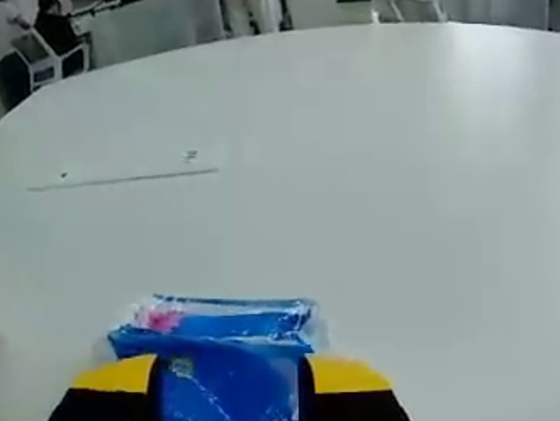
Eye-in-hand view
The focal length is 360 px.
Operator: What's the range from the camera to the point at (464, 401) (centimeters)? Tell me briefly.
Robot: Roughly 17.9 cm from the viewpoint.
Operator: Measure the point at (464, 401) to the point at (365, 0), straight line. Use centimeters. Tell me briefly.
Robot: Straight line: 545.6 cm.
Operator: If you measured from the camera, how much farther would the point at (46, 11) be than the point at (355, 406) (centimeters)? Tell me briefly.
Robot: Around 213.5 cm, I think.
